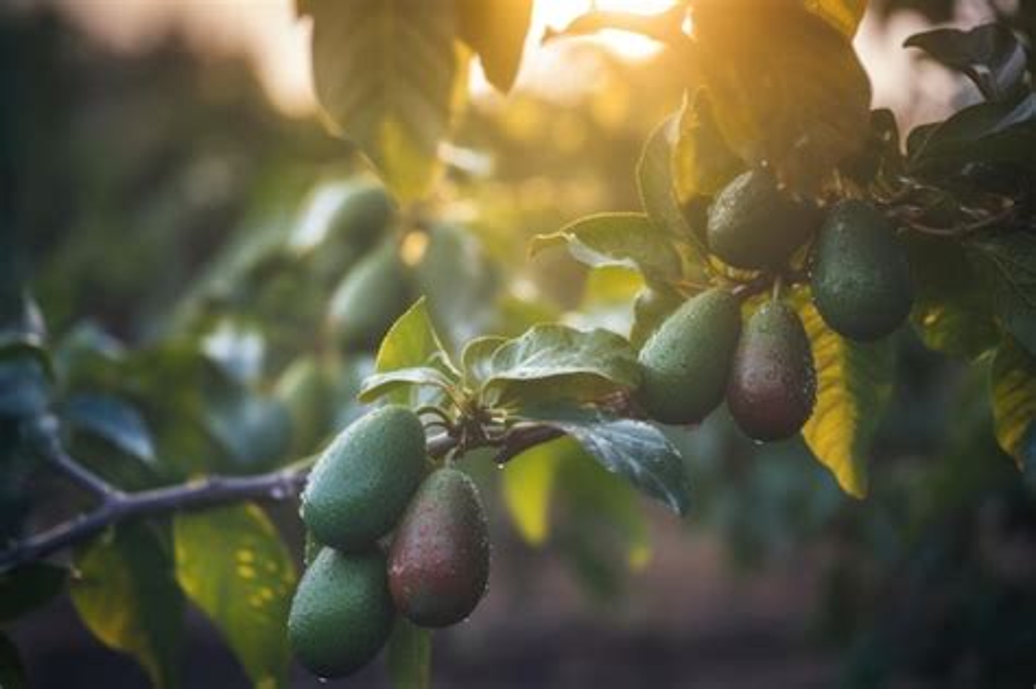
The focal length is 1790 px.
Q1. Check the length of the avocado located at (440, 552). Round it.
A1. Around 10 cm.

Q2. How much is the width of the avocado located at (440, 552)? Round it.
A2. Around 6 cm.

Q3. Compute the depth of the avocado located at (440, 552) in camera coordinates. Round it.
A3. Around 112 cm.

